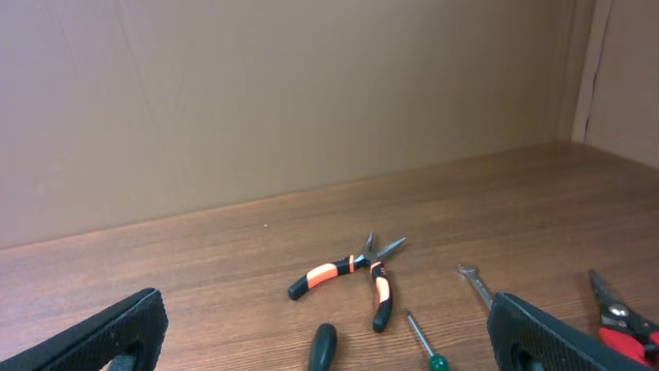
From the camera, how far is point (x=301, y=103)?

roughly 58.6 cm

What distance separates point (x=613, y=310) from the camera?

roughly 28.5 cm

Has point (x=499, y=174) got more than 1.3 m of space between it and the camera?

no

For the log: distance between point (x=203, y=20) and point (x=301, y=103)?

roughly 19.9 cm

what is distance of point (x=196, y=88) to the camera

roughly 55.7 cm

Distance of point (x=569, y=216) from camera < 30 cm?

no

